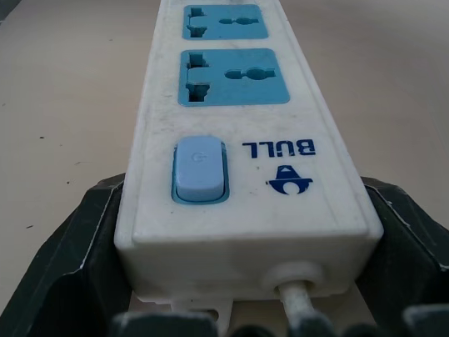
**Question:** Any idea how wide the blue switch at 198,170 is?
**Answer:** Approximately 1.1 cm.

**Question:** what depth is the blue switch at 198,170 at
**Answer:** Approximately 7.0 cm.

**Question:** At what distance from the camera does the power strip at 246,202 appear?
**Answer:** Approximately 6.9 cm.

